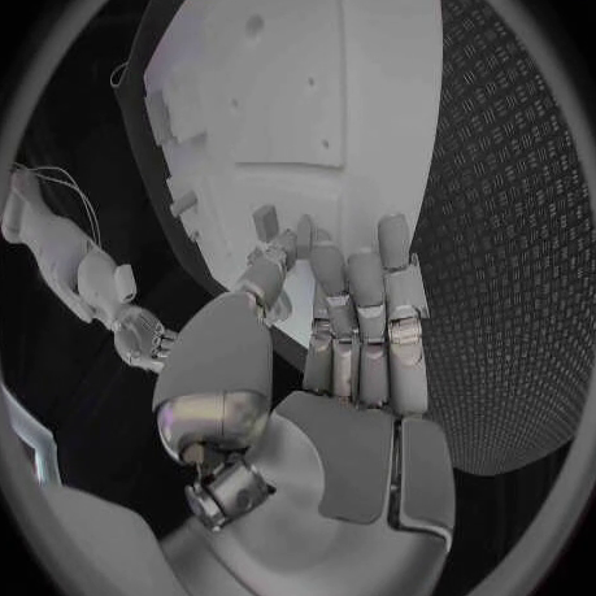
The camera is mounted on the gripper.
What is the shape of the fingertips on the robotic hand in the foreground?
Rounded and elongated
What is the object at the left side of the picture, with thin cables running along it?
It is a pale robotic arm with a mechanical hand.
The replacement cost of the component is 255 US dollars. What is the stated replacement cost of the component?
The stated replacement cost of the component is 255 US dollars.
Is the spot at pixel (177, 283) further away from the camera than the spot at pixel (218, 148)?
yes
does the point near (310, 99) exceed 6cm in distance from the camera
yes
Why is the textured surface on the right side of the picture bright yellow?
The textured surface on the right is not bright yellow; it is dark grey with small, lighter marks.
